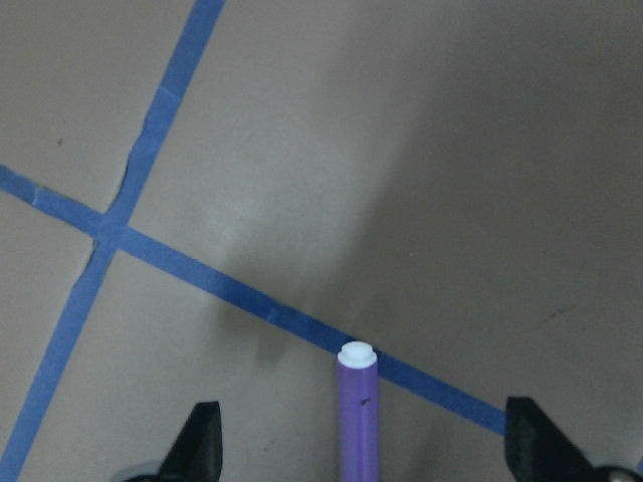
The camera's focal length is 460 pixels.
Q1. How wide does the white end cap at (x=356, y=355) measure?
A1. ~1.5 cm.

